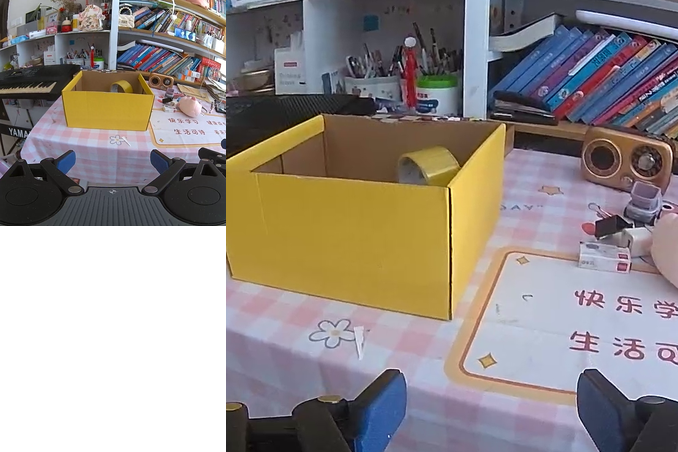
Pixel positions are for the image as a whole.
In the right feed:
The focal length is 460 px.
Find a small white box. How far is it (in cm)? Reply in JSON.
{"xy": [605, 255], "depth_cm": 45.4}
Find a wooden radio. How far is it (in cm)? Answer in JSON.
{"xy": [628, 160], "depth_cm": 62.2}
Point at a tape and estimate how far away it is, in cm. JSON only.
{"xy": [429, 167], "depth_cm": 46.2}
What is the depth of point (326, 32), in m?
0.913
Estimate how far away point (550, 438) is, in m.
0.296
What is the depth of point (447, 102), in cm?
87.8
